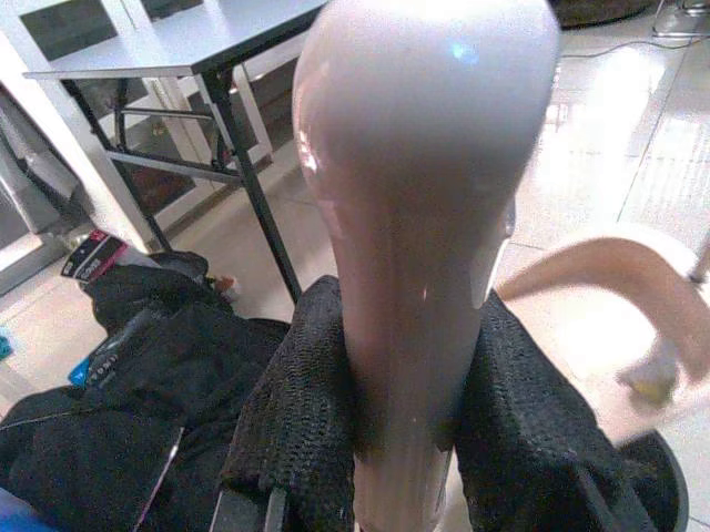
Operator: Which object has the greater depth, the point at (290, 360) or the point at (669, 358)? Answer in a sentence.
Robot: Seen from the camera, of the point at (290, 360) and the point at (669, 358) the further one is the point at (669, 358).
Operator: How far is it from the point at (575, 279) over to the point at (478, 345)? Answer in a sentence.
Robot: From the point at (575, 279) to the point at (478, 345) it is 58.6 cm.
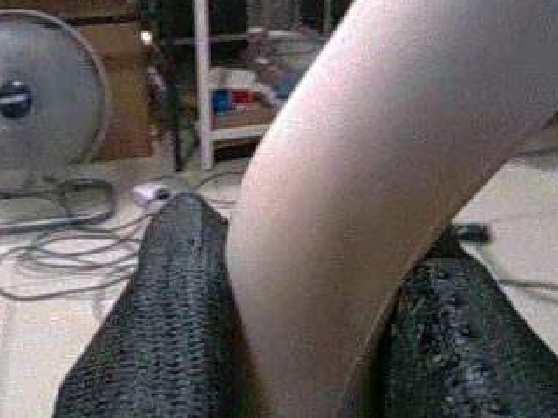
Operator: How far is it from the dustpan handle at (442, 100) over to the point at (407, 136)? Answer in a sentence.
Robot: From the dustpan handle at (442, 100) to the point at (407, 136) it is 0.5 cm.
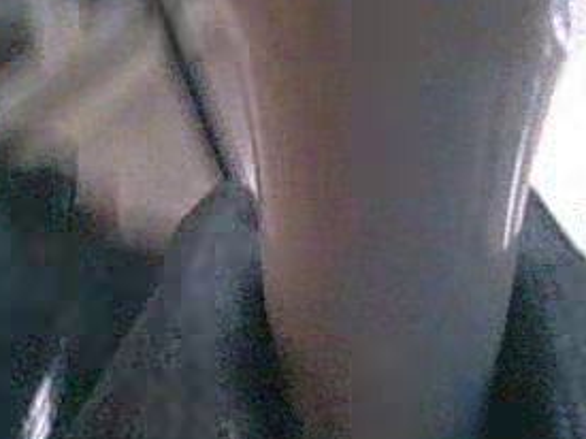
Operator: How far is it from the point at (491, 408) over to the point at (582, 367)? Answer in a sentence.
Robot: From the point at (491, 408) to the point at (582, 367) it is 1.2 cm.
